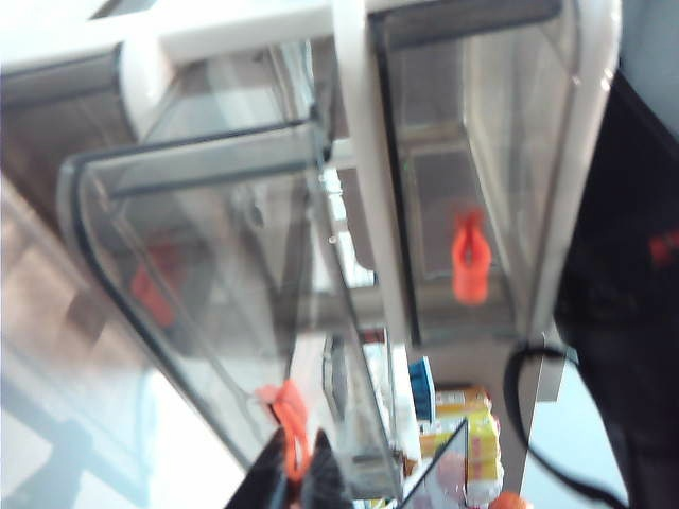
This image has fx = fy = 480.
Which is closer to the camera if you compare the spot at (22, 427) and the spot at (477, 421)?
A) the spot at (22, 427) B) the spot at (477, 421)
A

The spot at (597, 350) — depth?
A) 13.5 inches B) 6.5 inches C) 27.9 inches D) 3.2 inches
B

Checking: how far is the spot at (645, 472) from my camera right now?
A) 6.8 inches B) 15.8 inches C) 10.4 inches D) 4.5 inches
A

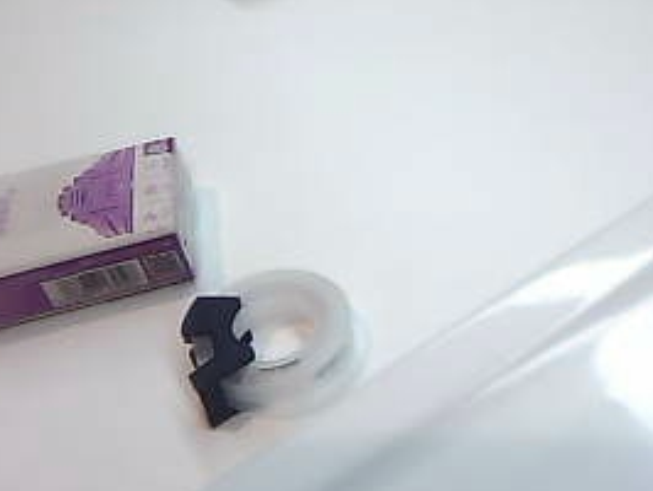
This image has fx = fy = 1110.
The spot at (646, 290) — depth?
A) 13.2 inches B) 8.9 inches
A

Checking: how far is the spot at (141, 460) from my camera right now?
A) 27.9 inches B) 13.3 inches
B

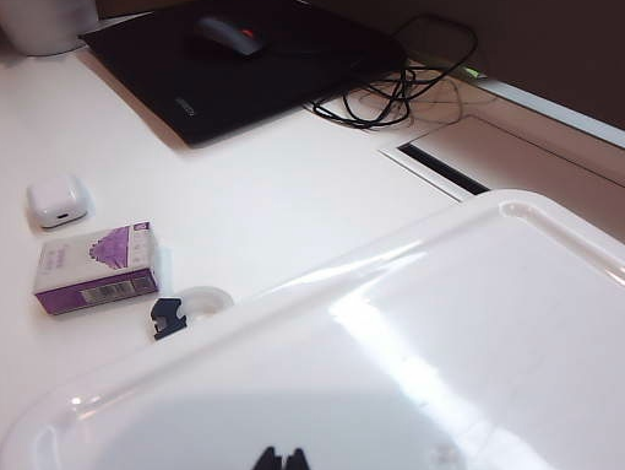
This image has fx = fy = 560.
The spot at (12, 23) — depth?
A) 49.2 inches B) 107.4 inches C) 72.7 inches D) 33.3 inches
D

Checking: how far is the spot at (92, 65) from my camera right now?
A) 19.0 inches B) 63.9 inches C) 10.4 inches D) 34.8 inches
D

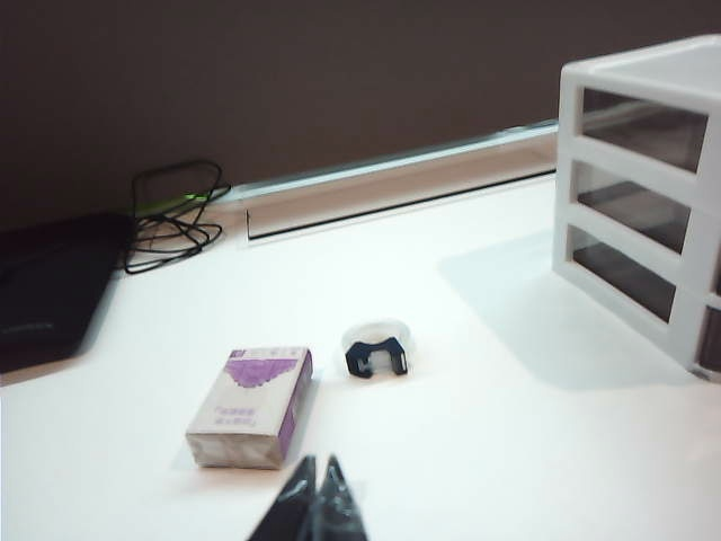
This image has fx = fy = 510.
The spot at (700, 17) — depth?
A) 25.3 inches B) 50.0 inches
A

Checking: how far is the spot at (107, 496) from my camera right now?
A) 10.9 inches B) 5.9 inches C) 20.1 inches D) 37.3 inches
A

